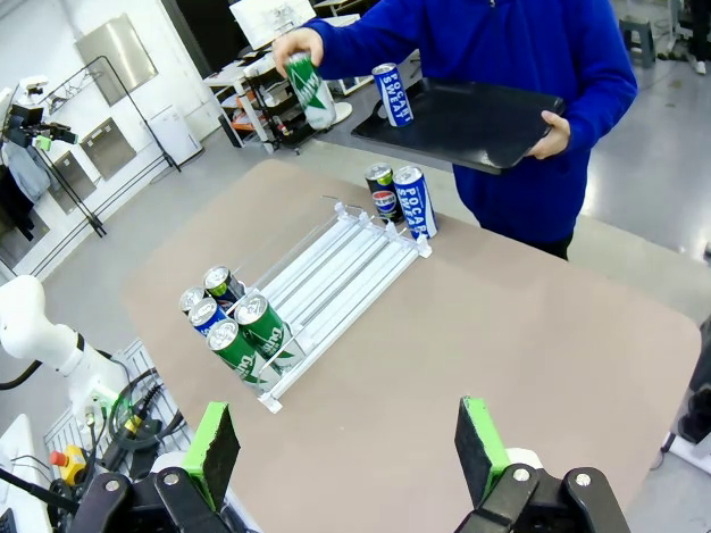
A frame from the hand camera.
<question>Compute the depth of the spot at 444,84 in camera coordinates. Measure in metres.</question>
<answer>0.85 m</answer>
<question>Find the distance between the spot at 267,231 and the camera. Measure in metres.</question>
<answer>0.93 m</answer>
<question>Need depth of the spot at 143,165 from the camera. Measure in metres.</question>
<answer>3.95 m</answer>
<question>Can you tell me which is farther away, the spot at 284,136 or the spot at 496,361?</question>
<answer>the spot at 284,136</answer>
